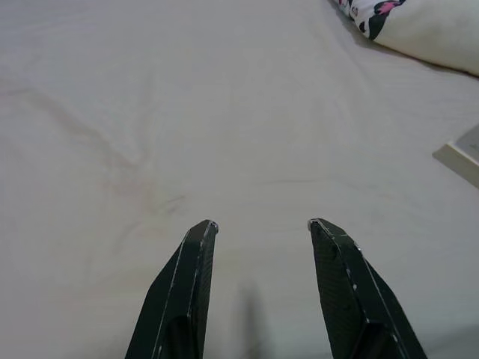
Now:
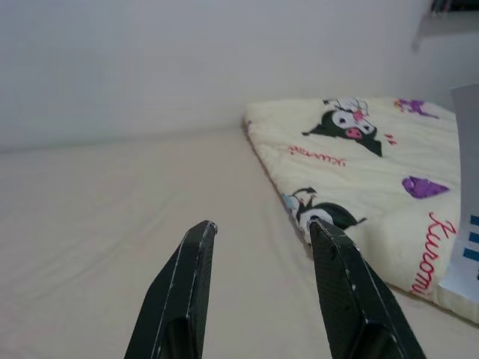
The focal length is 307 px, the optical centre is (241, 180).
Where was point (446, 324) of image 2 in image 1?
out of view
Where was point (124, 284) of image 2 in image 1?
[126, 46]
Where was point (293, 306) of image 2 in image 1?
[335, 73]
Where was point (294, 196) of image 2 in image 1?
out of view
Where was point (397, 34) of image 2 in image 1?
out of view
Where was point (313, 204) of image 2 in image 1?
out of view
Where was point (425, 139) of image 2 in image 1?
out of view
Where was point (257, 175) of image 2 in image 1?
out of view
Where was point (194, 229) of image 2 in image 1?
on the gripper
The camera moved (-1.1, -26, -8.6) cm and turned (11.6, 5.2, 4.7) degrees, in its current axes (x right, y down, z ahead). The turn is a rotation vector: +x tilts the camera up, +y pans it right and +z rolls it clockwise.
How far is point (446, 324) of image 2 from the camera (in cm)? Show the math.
Match in image 1: out of view, so can't triangulate
Depth by eye ≈ 46.7 cm
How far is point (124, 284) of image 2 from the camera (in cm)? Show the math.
Match in image 1: (126, 46)
Lens distortion: small
Without the rotation = (126, 46) rotated by (-11.6, -5.2, -4.7) degrees = (93, 122)
Shift in y = 122 - 284 = -162 px
Pixels from centre = 122 - 180 = -58 px
Depth = (focal length × move down - pixels from centre × move ahead) / shift = (307 × (-26) - (-58) × (-8.6)) / (-162) = (-7982 - 498.8) / (-162) = -8480.8 / (-162) = 52.4 cm
